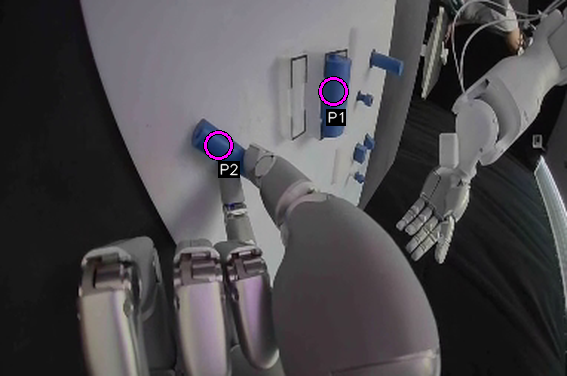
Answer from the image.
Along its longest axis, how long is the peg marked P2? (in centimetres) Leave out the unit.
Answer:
3.9
